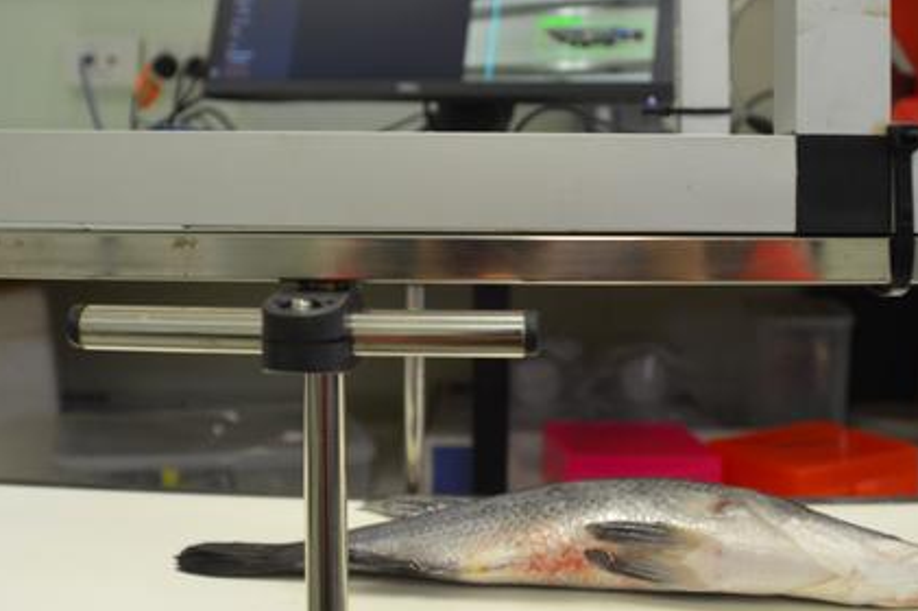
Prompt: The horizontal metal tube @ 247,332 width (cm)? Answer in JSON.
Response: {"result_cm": 2.0}

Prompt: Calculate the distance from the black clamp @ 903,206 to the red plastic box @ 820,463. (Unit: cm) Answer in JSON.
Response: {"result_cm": 54.3}

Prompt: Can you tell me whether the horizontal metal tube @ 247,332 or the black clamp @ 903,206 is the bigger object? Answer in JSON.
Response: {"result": "horizontal metal tube"}

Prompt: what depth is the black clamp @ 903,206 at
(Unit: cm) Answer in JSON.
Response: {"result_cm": 49.8}

